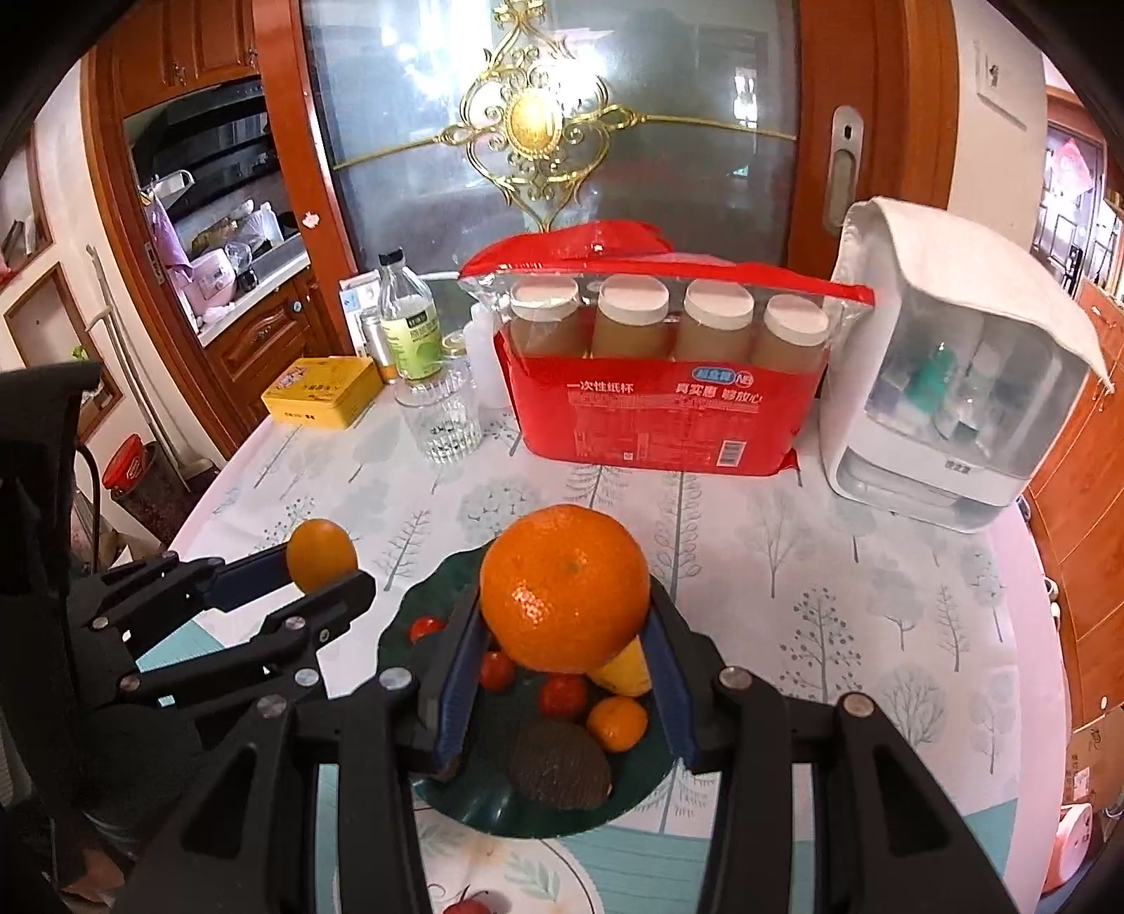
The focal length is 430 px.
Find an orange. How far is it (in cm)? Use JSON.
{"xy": [563, 578], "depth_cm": 9.9}
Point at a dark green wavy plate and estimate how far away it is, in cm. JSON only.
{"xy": [478, 798], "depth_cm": 23.4}
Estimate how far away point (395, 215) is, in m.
0.490
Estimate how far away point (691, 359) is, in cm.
31.5
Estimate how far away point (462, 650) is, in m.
0.088
